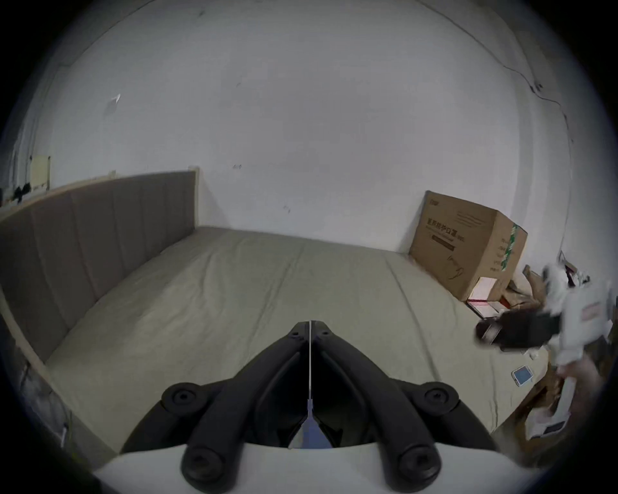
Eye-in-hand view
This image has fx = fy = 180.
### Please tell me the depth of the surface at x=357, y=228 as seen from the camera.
approx. 116.5 cm

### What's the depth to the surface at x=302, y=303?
approx. 55.7 cm

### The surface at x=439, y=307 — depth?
approx. 63.1 cm

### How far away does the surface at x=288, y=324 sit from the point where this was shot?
approx. 46.2 cm

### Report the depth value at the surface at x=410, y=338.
approx. 46.0 cm

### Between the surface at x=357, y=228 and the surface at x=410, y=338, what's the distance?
approx. 81.3 cm

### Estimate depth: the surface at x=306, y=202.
approx. 108.0 cm

